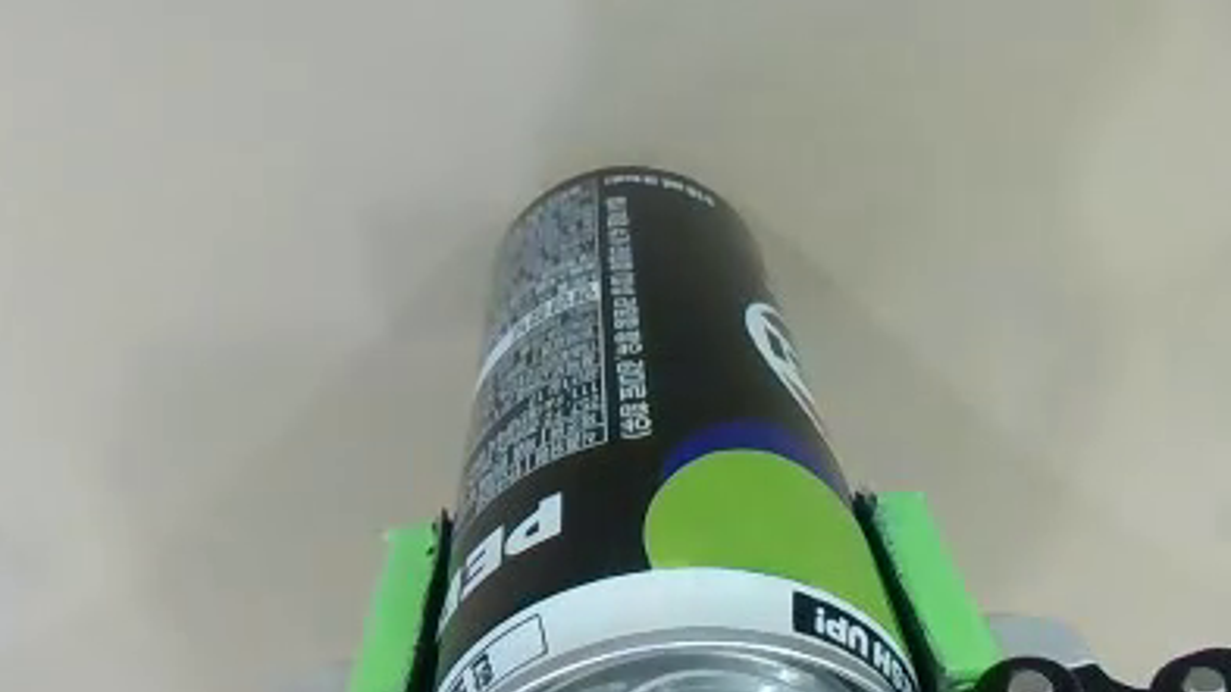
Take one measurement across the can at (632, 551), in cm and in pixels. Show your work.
Real size ≈ 4.6 cm
Opposite edges: (450, 567), (861, 532)
Size in the image = sqrt((861 - 450)^2 + (567 - 532)^2) = 412 px
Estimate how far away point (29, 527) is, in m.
0.27
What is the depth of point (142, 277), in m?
0.24
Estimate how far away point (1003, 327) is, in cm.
24.5
